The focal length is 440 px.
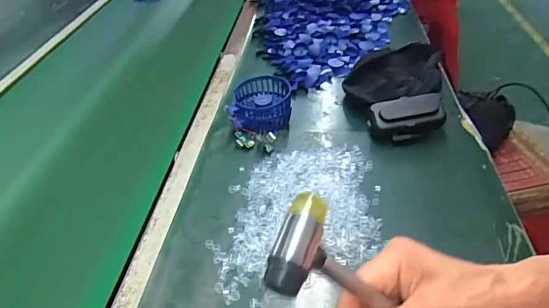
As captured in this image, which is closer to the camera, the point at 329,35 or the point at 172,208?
the point at 172,208

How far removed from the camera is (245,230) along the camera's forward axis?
0.51 meters

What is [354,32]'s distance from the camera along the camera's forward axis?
925 mm

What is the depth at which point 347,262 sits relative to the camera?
47.1cm

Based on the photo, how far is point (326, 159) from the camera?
0.60m

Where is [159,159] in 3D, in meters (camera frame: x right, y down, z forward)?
(-0.477, 0.024, 1.824)

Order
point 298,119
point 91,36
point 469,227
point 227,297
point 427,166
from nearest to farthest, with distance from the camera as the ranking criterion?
point 227,297 → point 469,227 → point 427,166 → point 298,119 → point 91,36

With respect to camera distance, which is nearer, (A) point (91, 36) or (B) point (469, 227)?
(B) point (469, 227)

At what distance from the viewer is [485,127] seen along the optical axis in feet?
3.26

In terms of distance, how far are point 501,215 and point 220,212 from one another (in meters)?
0.33

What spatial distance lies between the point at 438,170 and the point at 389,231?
0.14m

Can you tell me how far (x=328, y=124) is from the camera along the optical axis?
689mm

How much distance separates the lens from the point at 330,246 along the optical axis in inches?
19.02

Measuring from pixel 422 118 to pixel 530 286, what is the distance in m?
0.36

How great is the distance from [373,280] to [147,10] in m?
1.22

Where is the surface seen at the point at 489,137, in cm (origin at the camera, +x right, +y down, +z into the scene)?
(48.8, -3.8, 100.1)

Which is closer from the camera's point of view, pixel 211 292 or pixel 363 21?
pixel 211 292

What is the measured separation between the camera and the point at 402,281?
288 mm

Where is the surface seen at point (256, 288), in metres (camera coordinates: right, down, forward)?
(-0.018, 0.138, 0.454)

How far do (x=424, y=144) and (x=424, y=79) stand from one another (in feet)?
0.48

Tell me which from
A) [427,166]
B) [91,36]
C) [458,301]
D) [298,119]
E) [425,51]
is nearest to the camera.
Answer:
[458,301]

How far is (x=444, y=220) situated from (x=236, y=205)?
0.25 metres

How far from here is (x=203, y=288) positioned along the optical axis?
45.9 centimetres
